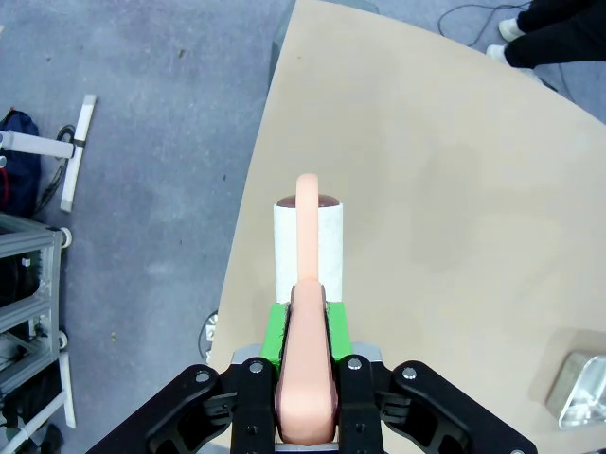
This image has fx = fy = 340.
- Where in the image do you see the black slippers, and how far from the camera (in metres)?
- I'd need a view that shows the black slippers, and this one doesn't.
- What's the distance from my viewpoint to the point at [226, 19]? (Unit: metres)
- 1.20 m
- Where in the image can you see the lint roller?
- [309, 254]
